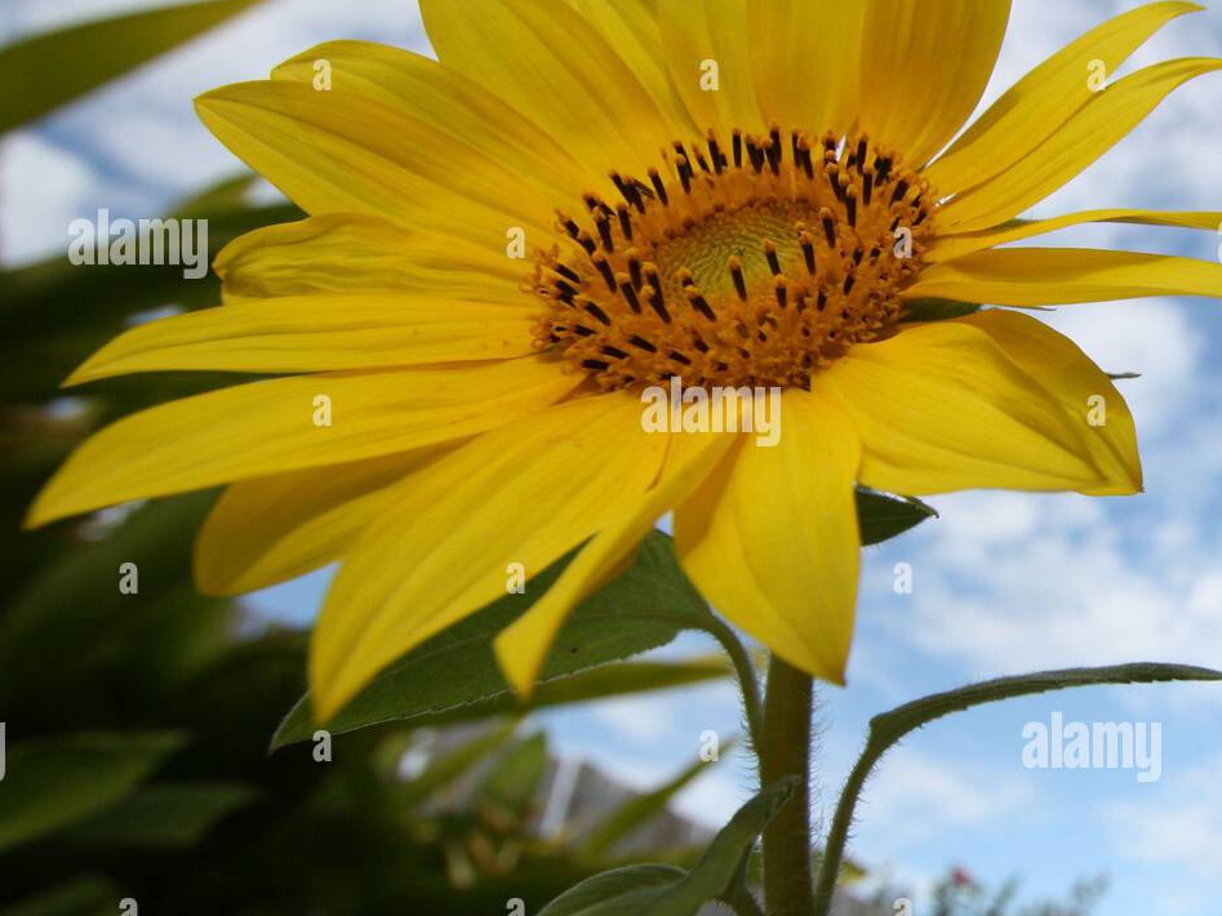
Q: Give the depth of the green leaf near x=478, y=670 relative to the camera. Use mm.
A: Its depth is about 252 mm.
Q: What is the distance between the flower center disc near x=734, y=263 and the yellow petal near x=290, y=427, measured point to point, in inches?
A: Close to 2.8 in.
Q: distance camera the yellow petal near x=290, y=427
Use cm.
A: The camera is 23.7 cm from the yellow petal near x=290, y=427.
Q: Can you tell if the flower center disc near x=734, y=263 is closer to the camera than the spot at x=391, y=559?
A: Nope.
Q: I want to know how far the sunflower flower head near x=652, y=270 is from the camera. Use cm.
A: I'd say 27.5 cm.
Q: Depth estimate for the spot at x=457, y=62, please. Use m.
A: Somewhere near 0.292 m.
